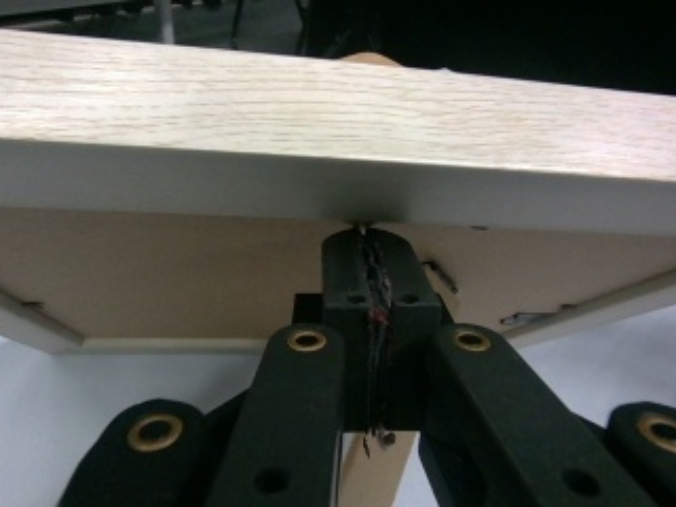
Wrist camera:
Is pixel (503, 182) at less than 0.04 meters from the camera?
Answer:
no
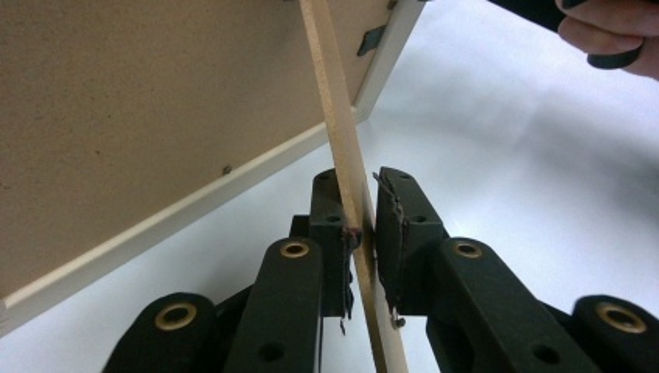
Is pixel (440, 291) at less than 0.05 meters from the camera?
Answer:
no
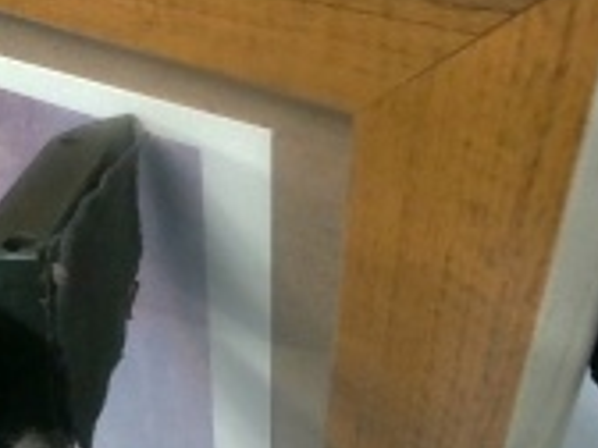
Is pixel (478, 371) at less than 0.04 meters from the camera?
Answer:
no
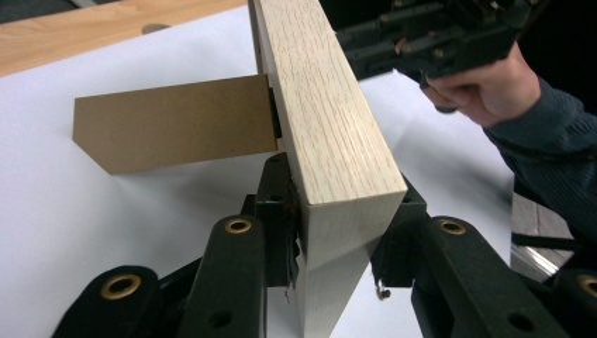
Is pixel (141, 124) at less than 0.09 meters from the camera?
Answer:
no
